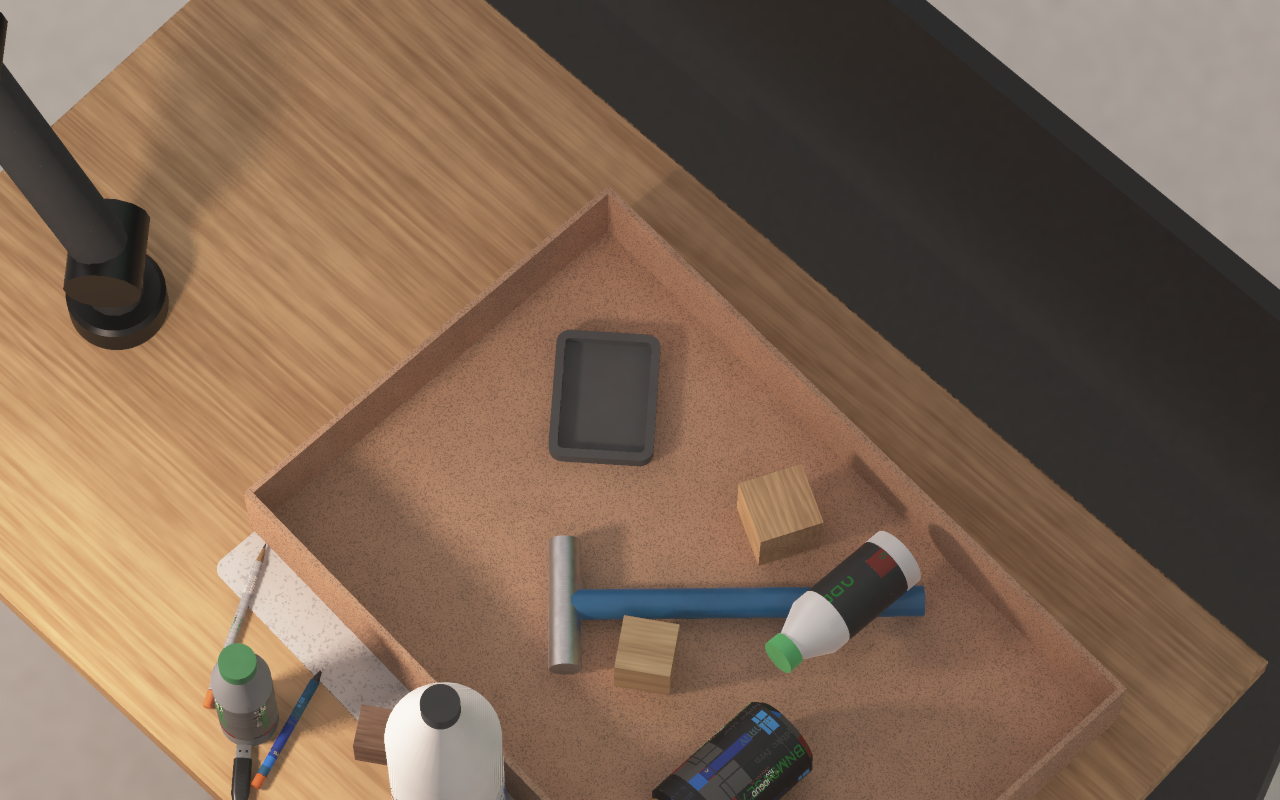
Operator: If I'm looking through this camera, how far away is the tray near [604, 398]? Measure in feet.
Robot: 12.5ft, roughly.
Operator: Compute the norm of the vector from the bottle near [445, 746] to the spot at [1102, 639]. Measure in feet.
Robot: Roughly 2.0ft in a straight line.
Operator: please estimate depth for the hammer near [658, 604]
Measure in feet.
Robot: I'd estimate 12.2ft.
Operator: How much distance lies between the tray near [604, 398] and the hammer near [658, 604], point to point? Measure in feet.
Robot: They're about 0.6ft apart.
